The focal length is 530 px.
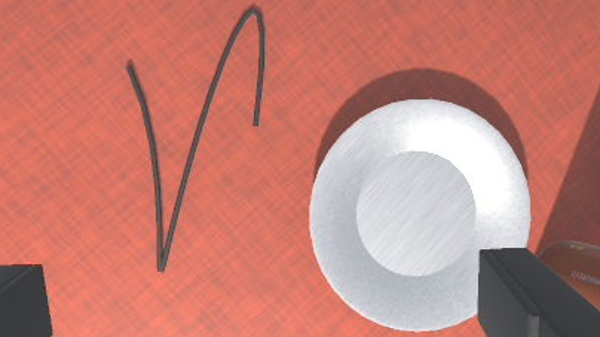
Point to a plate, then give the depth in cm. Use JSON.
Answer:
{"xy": [416, 213], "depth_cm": 35.3}

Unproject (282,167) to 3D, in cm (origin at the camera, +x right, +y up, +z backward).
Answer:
(-1.1, 0.1, -34.6)

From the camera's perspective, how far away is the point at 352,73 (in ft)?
1.151

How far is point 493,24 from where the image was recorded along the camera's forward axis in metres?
0.363

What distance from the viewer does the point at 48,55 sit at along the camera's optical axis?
32.7 cm

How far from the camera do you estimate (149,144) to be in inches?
13.08

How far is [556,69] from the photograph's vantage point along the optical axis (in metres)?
0.370

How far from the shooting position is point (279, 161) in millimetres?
345

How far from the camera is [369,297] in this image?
13.36 inches

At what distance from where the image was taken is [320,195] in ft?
1.090

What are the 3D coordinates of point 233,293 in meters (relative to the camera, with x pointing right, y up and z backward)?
(-0.042, -0.079, -0.342)
